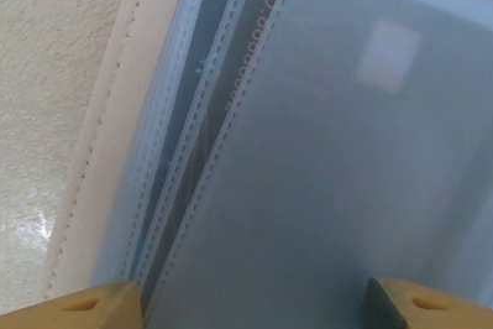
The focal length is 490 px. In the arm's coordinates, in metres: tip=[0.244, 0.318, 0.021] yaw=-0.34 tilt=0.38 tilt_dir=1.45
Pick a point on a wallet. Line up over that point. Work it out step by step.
Wallet: at (125, 81)
Going straight down, the gripper lands at: (257, 291)
Offset right in the image ≈ -0.028 m
Offset up in the image ≈ 0.042 m
Image right, in the arm's axes = (cos(yaw), sin(yaw)) = (cos(-0.34), sin(-0.34)) = (0.943, -0.333)
Image up, in the arm's axes = (-sin(yaw), cos(yaw)) = (0.333, 0.943)
Move = offset right · image right + offset up · image up = -0.028 · (0.943, -0.333) + 0.042 · (0.333, 0.943) = (-0.012, 0.049) m
Target = tip + move = (0.244, 0.318) + (-0.012, 0.049) = (0.232, 0.367) m
Length of the move = √((-0.012)² + 0.049²) = 0.050 m
Lined up before the move (within 0.02 m)? 0.050 ≥ 0.02, so no
